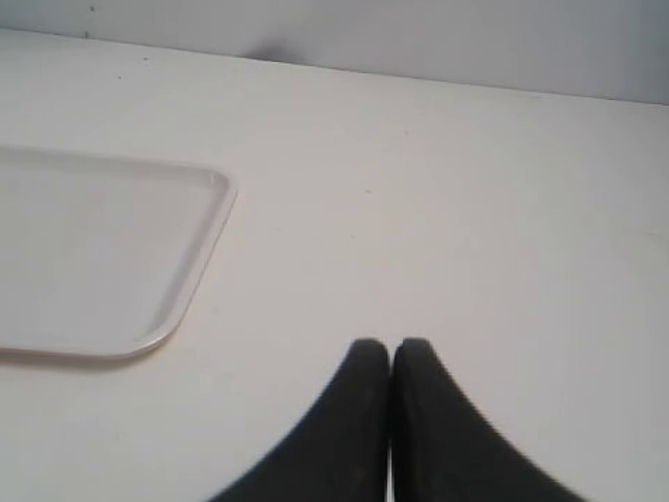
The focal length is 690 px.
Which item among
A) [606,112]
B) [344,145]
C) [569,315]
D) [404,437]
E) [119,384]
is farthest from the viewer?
[606,112]

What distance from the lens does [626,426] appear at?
342 mm

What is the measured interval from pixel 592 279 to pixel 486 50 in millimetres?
323

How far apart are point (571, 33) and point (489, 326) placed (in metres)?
0.386

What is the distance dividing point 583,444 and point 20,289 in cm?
31.1

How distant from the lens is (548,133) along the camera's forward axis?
0.616 metres

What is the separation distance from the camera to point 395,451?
10.5cm

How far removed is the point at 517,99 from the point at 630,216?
0.213m

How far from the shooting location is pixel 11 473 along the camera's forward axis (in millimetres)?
309

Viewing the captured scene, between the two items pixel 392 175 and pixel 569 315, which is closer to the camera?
pixel 569 315

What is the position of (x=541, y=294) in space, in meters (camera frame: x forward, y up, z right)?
(0.425, -0.027, 0.128)

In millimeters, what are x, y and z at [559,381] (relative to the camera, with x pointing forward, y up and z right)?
(365, -69, 120)

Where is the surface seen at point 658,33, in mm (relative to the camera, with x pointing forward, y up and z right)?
(641, 207, 308)

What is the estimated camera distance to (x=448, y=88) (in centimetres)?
68.8

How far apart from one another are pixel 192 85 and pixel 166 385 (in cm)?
37.5

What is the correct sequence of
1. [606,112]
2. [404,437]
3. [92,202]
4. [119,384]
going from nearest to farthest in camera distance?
[404,437], [119,384], [92,202], [606,112]

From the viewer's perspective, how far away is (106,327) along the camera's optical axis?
38.1 cm

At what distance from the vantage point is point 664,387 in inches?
14.41

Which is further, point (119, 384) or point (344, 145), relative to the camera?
point (344, 145)

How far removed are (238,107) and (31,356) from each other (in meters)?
0.320

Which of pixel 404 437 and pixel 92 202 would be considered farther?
pixel 92 202

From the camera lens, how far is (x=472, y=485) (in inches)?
2.82

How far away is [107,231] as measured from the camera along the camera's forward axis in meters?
0.451
